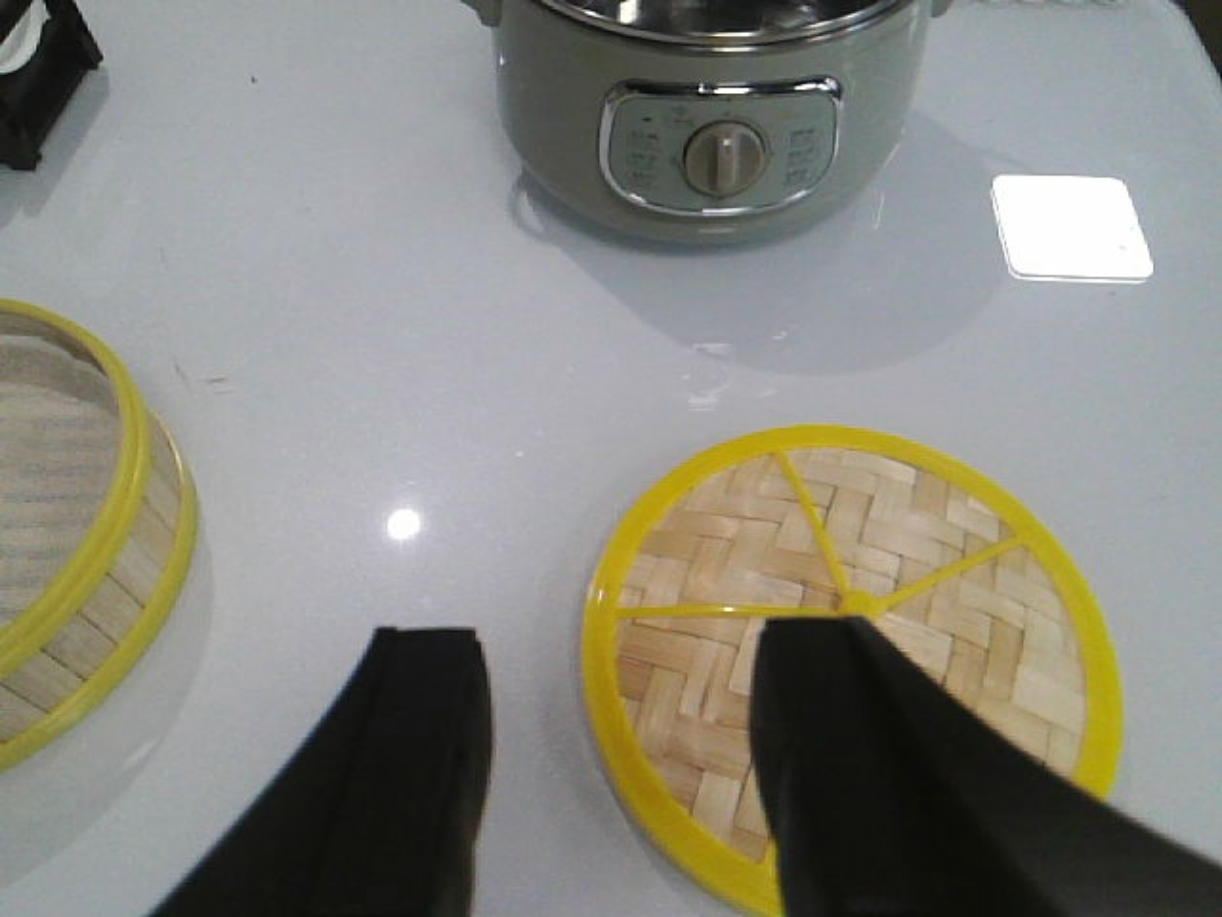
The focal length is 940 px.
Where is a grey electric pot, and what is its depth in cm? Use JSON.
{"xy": [676, 119], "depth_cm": 45.7}
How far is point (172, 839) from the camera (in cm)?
37.2
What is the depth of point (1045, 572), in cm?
41.2
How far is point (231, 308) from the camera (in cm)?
53.4
